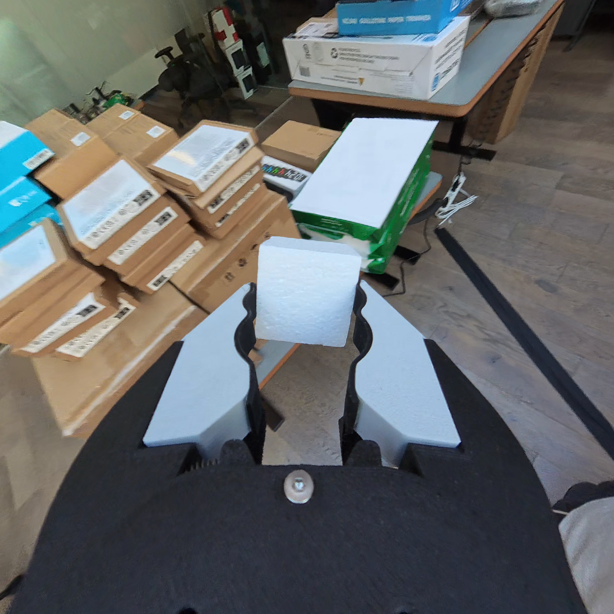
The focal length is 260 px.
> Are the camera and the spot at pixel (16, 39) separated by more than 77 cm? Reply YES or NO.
YES
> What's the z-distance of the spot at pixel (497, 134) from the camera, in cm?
181.9
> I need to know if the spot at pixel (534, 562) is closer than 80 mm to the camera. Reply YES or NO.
YES
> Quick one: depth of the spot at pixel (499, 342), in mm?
1271
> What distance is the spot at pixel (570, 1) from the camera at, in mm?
2078
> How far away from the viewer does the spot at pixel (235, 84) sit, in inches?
126.9
